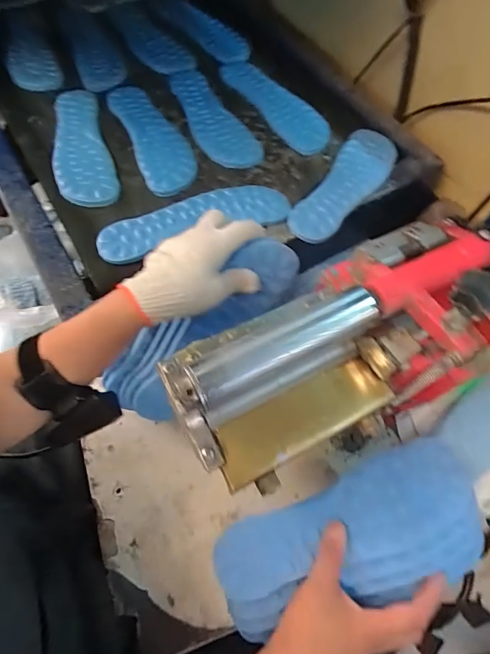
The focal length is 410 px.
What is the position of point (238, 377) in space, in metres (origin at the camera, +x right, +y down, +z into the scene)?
(-0.005, 0.036, 0.288)

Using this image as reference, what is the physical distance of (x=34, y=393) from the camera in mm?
357

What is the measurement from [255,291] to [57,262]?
254 millimetres

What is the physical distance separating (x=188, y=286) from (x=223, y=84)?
0.491 metres

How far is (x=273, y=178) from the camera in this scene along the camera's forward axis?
596mm

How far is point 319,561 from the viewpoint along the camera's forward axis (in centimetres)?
34.6

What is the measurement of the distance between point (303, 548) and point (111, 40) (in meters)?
0.859

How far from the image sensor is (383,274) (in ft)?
1.151

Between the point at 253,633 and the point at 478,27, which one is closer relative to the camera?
the point at 253,633

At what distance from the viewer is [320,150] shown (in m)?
0.620

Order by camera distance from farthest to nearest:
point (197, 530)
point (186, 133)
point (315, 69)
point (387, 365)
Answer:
point (315, 69) > point (186, 133) > point (197, 530) > point (387, 365)

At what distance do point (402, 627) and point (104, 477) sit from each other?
34.8 cm

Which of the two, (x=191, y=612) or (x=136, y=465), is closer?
(x=191, y=612)

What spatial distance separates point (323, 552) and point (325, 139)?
55.6 cm

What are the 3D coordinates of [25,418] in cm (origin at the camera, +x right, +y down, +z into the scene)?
(-19.7, 8.3, 36.4)

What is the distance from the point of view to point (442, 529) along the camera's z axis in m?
0.350

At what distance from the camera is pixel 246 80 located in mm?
687

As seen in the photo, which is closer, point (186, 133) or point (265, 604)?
point (265, 604)

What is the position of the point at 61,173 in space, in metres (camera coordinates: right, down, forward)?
(-0.259, -0.215, 0.569)

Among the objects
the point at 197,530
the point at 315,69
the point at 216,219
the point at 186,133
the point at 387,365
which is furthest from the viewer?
the point at 315,69

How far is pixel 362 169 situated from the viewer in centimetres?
59.1

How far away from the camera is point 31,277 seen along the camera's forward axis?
1060mm

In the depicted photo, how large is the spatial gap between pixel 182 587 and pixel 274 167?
0.564m
